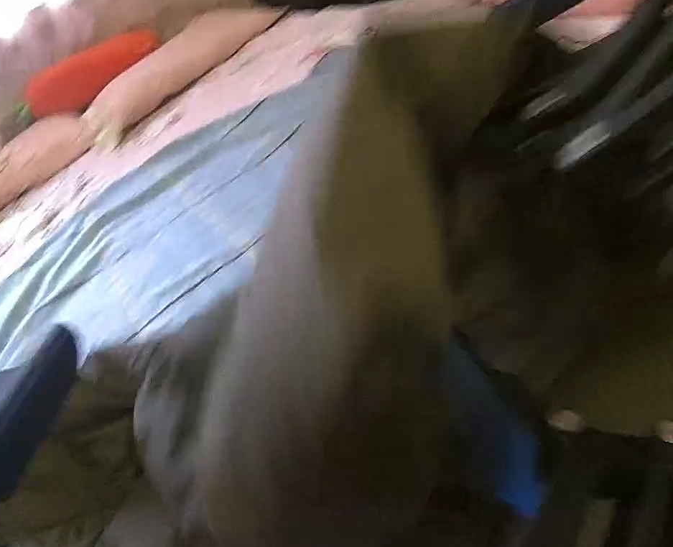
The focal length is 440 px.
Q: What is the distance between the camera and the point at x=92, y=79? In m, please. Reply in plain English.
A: The z-distance from the camera to the point at x=92, y=79 is 1.108 meters.
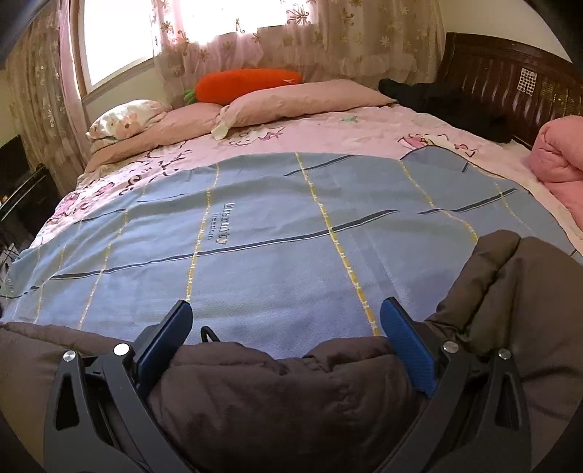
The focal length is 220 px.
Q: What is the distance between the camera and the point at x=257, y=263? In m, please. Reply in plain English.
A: The z-distance from the camera to the point at x=257, y=263 is 0.219 meters.
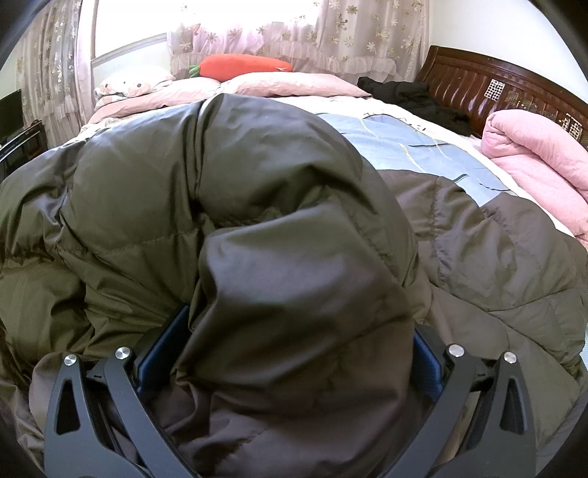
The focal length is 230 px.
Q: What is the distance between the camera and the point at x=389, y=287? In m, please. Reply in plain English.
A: The z-distance from the camera to the point at x=389, y=287 is 0.068 meters.
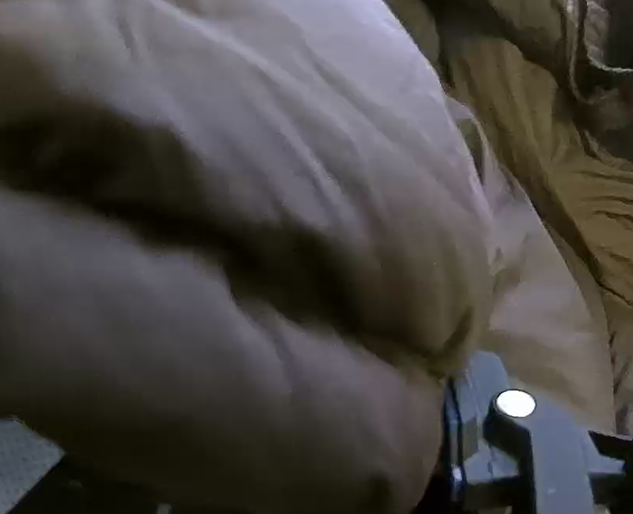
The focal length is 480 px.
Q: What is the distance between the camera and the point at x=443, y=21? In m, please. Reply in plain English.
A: The z-distance from the camera to the point at x=443, y=21 is 0.214 meters.
